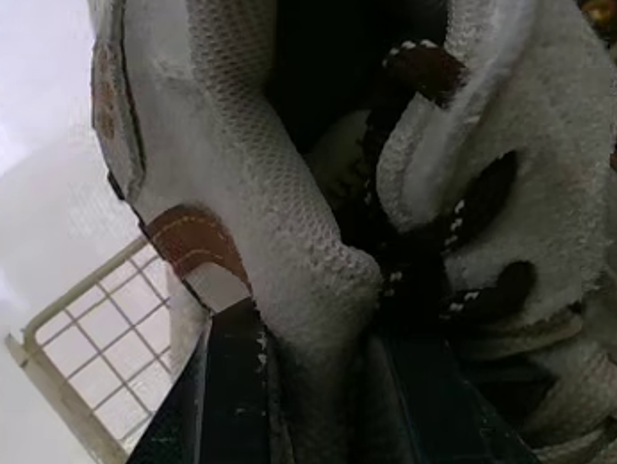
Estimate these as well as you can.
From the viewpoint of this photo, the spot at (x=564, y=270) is 8.6 cm away.
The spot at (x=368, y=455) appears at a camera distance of 7.9 cm.
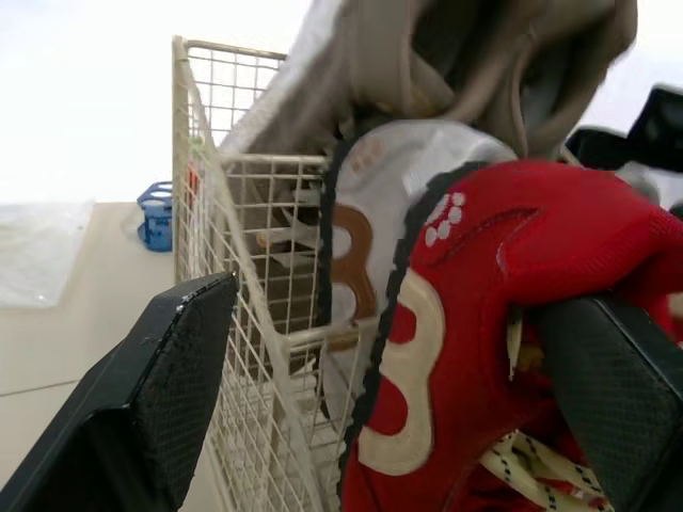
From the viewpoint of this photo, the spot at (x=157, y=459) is 6.3 cm away.
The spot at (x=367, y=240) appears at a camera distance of 17.4 cm.
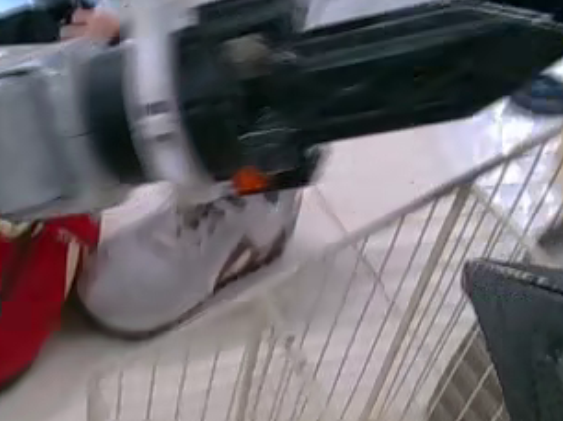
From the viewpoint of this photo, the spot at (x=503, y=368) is 10.0 cm away.
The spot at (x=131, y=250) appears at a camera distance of 42.8 cm.
